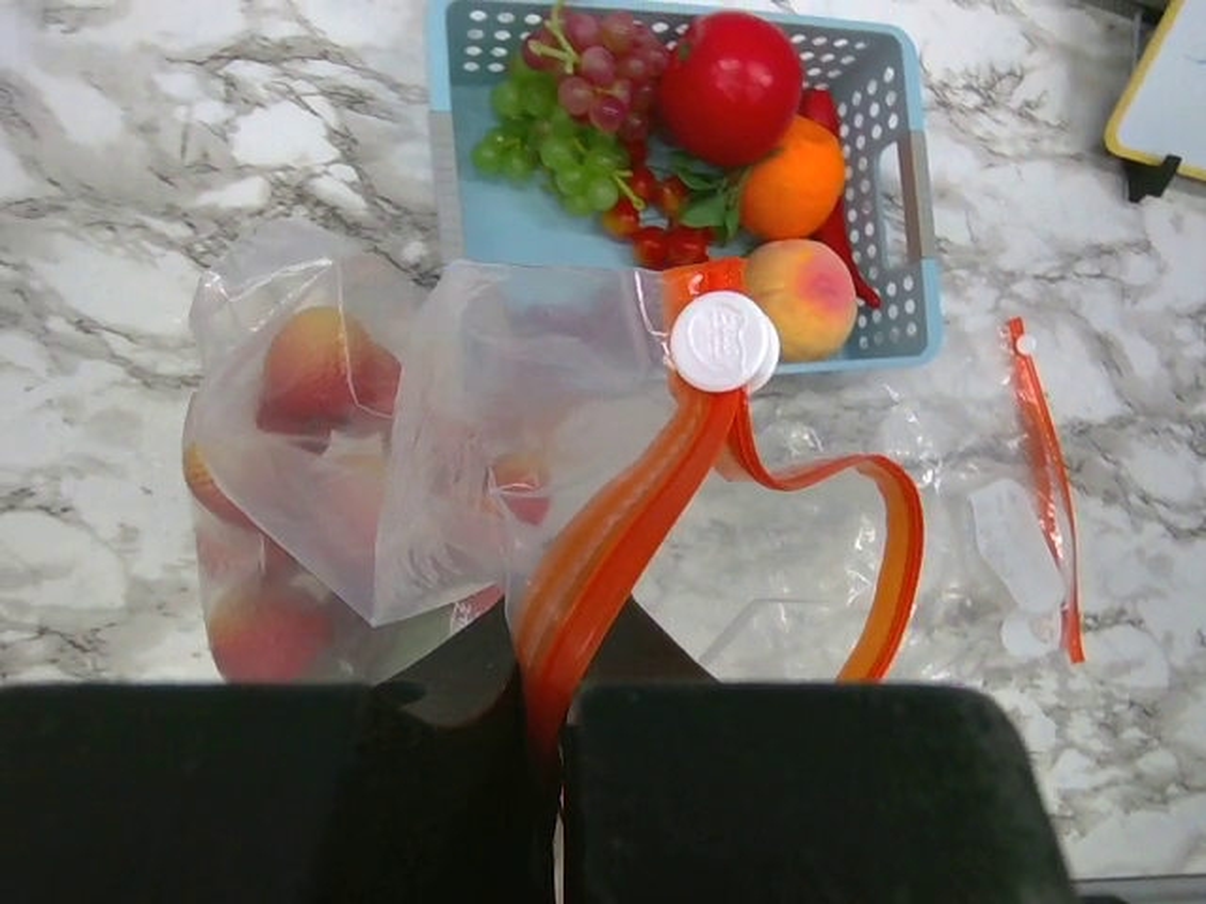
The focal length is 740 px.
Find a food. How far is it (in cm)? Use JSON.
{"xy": [730, 85], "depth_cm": 39.1}
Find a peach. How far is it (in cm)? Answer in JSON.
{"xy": [798, 281], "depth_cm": 44.2}
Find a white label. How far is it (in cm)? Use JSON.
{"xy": [1010, 545], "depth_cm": 56.5}
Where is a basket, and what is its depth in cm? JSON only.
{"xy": [492, 221], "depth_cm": 46.1}
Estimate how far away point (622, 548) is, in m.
0.07
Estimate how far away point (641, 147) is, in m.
0.46
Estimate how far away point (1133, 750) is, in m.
0.59
